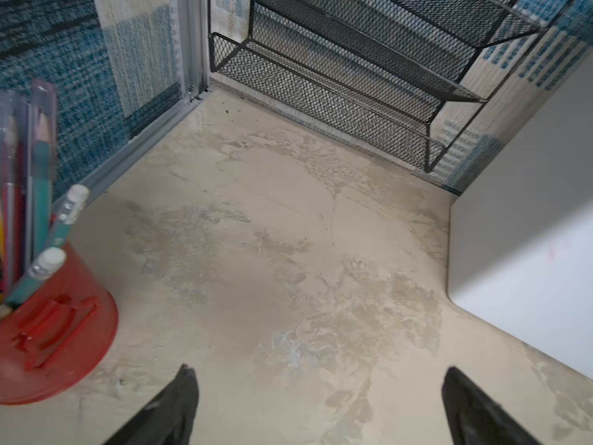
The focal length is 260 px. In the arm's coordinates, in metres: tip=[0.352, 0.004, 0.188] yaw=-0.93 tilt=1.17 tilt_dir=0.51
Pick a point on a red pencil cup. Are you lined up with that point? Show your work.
Red pencil cup: pixel (39, 335)
Where the gripper would land, going straight down: (260, 424)
Offset right in the picture ≈ -0.129 m
Offset up in the picture ≈ 0.025 m
Picture right, in the arm's axes = (cos(yaw), sin(yaw)) = (cos(-0.93), sin(-0.93)) = (0.598, -0.802)
Picture up, in the arm's axes = (-sin(yaw), cos(yaw)) = (0.802, 0.598)
Move = offset right · picture right + offset up · picture up = -0.129 · (0.598, -0.802) + 0.025 · (0.802, 0.598) = (-0.057, 0.118) m
Goal = tip + move = (0.352, 0.004) + (-0.057, 0.118) = (0.295, 0.122) m
Length of the move = √((-0.057)² + 0.118²) = 0.131 m
Lined up (within 0.02 m)? 0.131 ≥ 0.02, so no
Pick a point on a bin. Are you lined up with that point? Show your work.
Bin: pixel (591, 245)
Where the gripper would land, going straight down: (260, 424)
Offset right in the picture ≈ 0.243 m
Offset up in the picture ≈ 0.110 m
Picture right, in the arm's axes = (cos(yaw), sin(yaw)) = (cos(-0.93), sin(-0.93)) = (0.598, -0.802)
Picture up, in the arm's axes = (-sin(yaw), cos(yaw)) = (0.802, 0.598)
Move = offset right · picture right + offset up · picture up = 0.243 · (0.598, -0.802) + 0.110 · (0.802, 0.598) = (0.234, -0.129) m
Goal = tip + move = (0.352, 0.004) + (0.234, -0.129) = (0.586, -0.125) m
Length of the move = √(0.234² + (-0.129)²) = 0.267 m
Lined up (within 0.02 m)? 0.267 ≥ 0.02, so no
